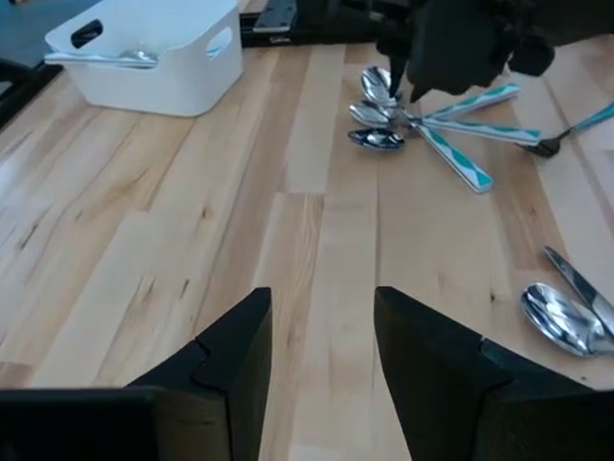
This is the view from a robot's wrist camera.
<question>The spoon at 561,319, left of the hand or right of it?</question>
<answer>Right.</answer>
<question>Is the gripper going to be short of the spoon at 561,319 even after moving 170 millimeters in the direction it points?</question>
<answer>No.</answer>
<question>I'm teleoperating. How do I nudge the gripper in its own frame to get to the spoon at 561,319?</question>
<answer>Right by 156 millimeters, down by 77 millimeters, forward by 119 millimeters.</answer>
